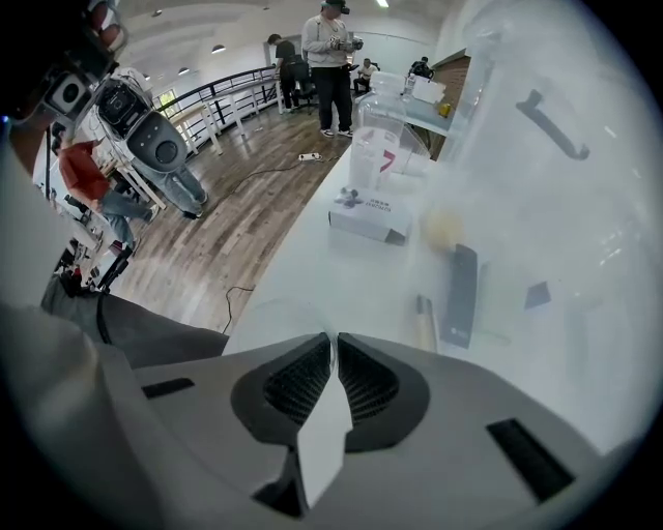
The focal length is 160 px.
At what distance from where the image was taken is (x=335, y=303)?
0.615 feet

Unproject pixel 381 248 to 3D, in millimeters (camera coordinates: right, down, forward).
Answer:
(70, -20, 219)

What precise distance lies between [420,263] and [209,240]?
59.18 inches

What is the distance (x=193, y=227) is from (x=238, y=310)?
101.6cm

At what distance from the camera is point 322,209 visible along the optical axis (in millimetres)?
251

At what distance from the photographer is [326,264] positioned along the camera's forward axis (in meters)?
0.209

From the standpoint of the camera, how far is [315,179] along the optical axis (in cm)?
143.5

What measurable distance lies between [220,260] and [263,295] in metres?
1.163

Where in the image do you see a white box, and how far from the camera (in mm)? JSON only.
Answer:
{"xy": [370, 218], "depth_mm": 206}

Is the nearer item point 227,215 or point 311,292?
point 311,292

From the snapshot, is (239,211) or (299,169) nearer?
(239,211)

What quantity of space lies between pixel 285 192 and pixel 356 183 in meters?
1.318

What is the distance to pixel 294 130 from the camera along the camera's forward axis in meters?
1.979

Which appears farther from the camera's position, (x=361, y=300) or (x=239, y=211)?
(x=239, y=211)

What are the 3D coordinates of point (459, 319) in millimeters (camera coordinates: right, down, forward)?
(169, 76, 170)

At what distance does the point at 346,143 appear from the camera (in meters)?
1.774

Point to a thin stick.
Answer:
(425, 322)

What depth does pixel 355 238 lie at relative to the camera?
0.226 m

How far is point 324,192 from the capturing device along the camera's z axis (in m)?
0.270
